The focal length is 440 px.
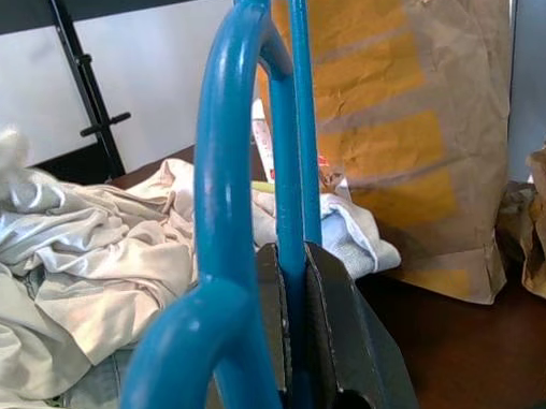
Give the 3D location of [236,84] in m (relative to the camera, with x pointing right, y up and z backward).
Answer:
(-0.005, 0.017, -0.059)

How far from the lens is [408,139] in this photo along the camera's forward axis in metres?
0.29

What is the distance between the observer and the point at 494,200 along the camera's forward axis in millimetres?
321

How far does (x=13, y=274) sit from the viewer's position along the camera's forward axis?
32.0 cm

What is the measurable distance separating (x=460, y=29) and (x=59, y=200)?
1.061 ft

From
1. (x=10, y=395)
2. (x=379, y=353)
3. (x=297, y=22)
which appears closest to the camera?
(x=379, y=353)

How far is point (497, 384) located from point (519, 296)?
89mm

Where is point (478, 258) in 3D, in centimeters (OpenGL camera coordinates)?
(15.0, -3.9, -32.3)

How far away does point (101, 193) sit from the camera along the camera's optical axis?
1.296ft

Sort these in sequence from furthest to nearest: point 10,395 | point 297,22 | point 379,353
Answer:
point 10,395 > point 297,22 > point 379,353

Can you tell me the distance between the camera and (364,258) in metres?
0.28

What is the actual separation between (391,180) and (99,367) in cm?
23.7

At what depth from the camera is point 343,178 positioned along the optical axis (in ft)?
1.03

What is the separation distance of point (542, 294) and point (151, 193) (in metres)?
0.34

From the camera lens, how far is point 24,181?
0.33 meters

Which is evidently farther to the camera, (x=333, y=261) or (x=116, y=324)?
(x=116, y=324)

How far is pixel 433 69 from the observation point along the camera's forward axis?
27.8 cm

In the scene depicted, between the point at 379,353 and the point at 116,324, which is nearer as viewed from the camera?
the point at 379,353

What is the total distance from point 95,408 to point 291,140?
264mm

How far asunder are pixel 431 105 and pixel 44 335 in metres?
0.30

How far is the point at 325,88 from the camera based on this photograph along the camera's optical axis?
28.4 cm

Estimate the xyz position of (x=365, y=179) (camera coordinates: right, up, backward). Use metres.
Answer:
(0.065, 0.018, -0.310)

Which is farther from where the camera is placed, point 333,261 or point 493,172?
point 493,172
